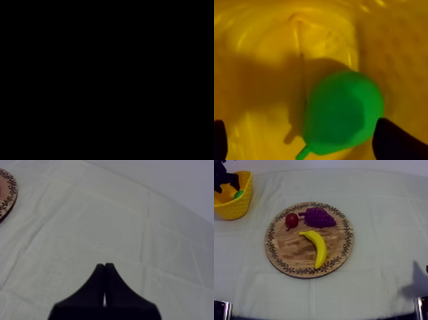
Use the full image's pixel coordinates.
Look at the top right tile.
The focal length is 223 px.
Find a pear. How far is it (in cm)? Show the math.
Location: (343, 112)
Opposite edges: (336, 151), (352, 71)
Apparent size = √((352 − 336)² + (151 − 71)²) = 82 px
Actual size ≈ 7.3 cm
Depth = focal length × actual size / apparent size = 223 × 7.3 / 82 = 19.9 cm
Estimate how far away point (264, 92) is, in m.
0.210
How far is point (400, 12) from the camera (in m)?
0.150
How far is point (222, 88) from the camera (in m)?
0.183
